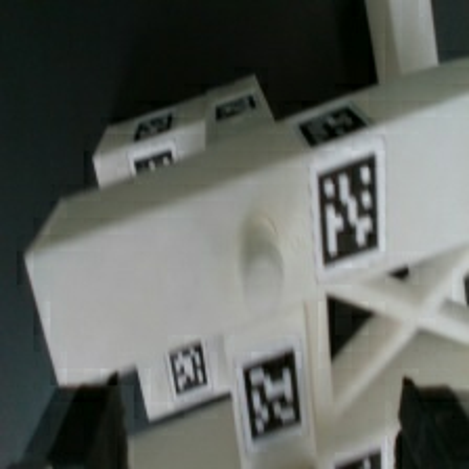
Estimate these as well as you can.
Operator: Tell me if the square tag near (348, 185) is wider than 6 centimeters. Answer yes or no.
Robot: No.
Operator: i need the depth for the square tag near (348, 185)
Give it in centimeters. No need to be exact. Digits only.
Robot: 11
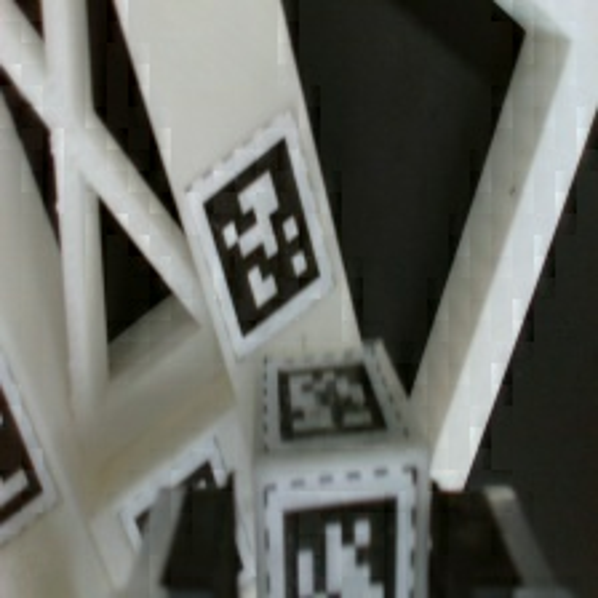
Operator: i need the depth for the square tag near (260, 238)
Give it in centimeters. No need to be exact. Digits only.
Robot: 9
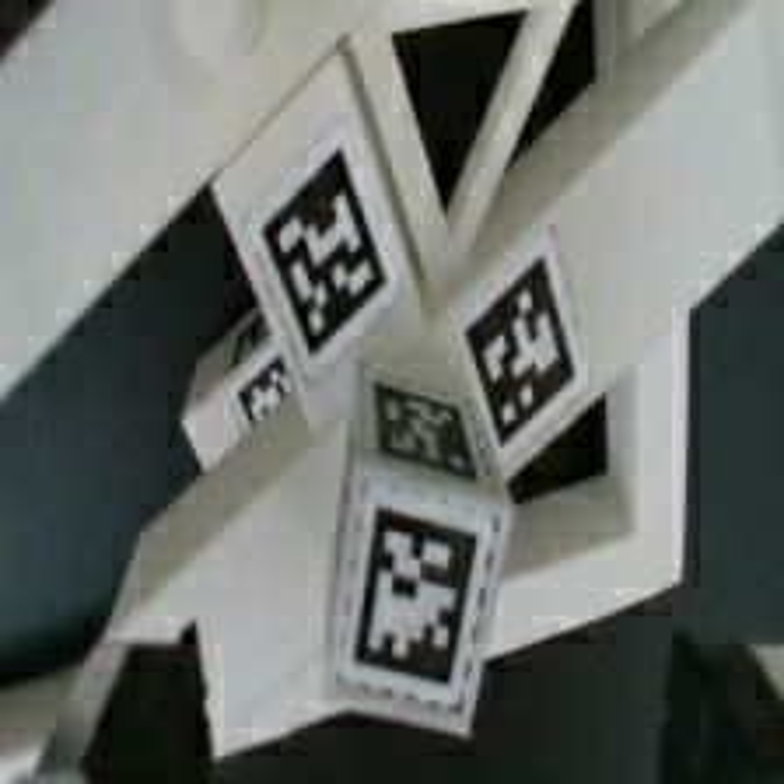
Operator: i need the depth for the square tag near (320, 243)
Give it in centimeters. No need to be exact. Digits only.
Robot: 12
